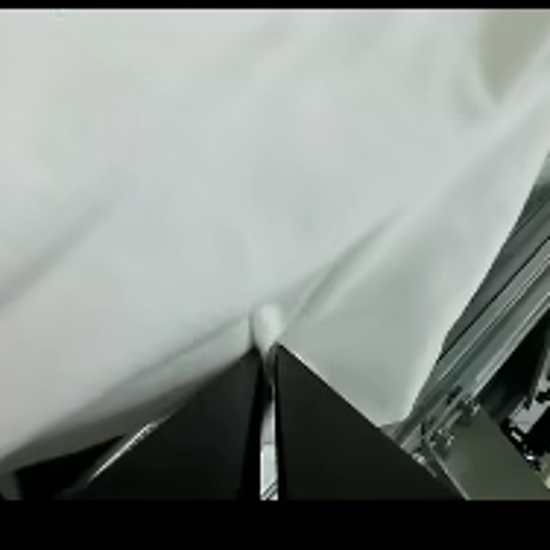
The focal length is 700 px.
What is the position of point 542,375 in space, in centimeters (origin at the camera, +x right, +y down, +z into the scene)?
(17.0, 6.4, 44.8)

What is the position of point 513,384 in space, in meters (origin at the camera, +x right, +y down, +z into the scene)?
(0.145, 0.067, 0.431)

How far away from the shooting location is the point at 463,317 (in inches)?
13.63

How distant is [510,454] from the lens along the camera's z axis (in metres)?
0.318

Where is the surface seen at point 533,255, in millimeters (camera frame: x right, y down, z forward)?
(135, -10, 367)

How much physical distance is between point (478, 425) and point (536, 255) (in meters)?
0.099

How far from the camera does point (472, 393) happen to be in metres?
0.335

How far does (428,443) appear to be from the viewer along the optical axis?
0.318m

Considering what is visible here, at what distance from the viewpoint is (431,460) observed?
317 millimetres

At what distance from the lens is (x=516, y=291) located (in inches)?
14.17

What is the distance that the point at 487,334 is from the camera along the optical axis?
349 mm

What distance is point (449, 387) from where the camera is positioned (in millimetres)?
334

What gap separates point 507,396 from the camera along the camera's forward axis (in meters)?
0.435

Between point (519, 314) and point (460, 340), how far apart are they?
0.038m

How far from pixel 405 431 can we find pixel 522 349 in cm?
11.8
